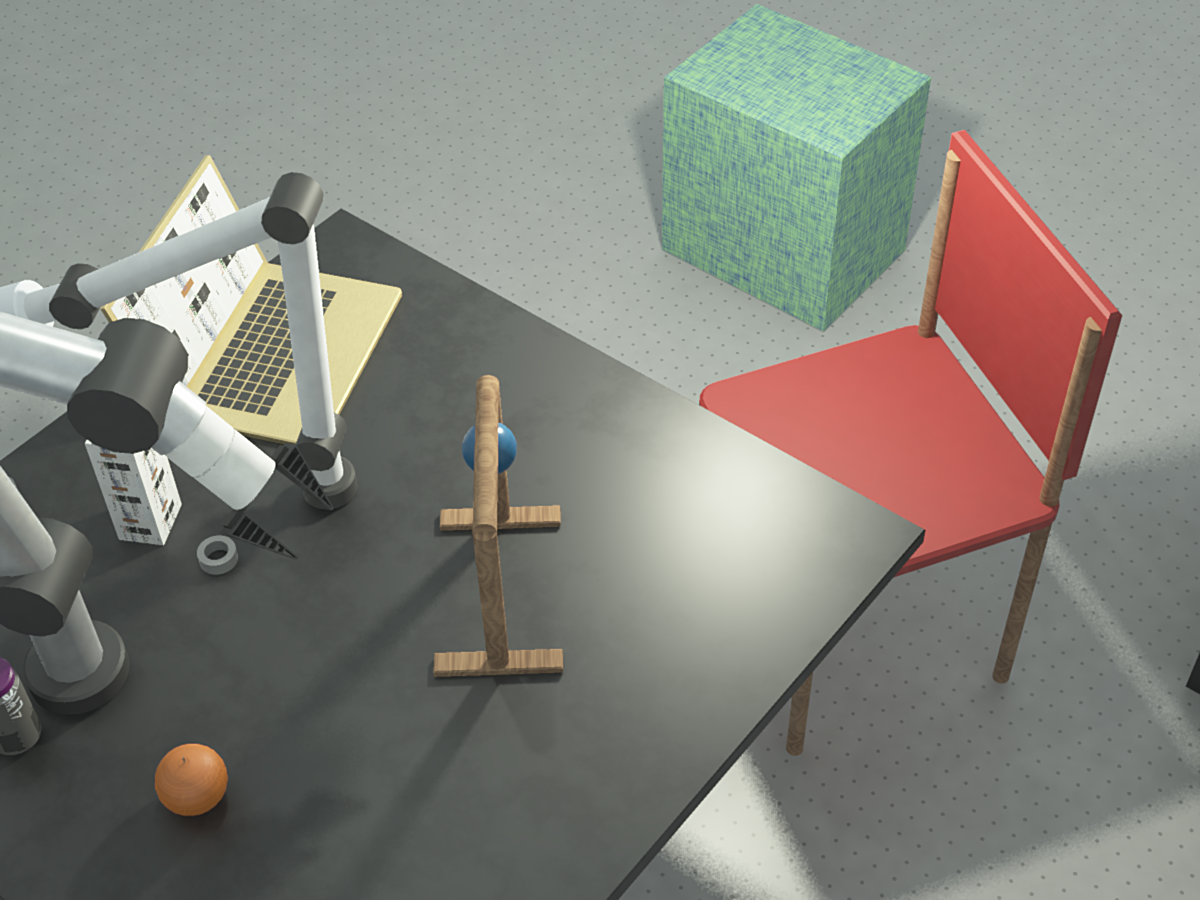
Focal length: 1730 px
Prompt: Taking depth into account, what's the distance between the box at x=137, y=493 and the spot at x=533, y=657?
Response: 0.55 m

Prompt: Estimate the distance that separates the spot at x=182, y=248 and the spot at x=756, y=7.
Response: 1.74 m

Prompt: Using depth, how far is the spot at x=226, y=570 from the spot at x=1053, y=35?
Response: 2.68 m

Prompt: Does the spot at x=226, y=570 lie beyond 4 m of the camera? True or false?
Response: false

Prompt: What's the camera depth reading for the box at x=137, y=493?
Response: 2.22 m

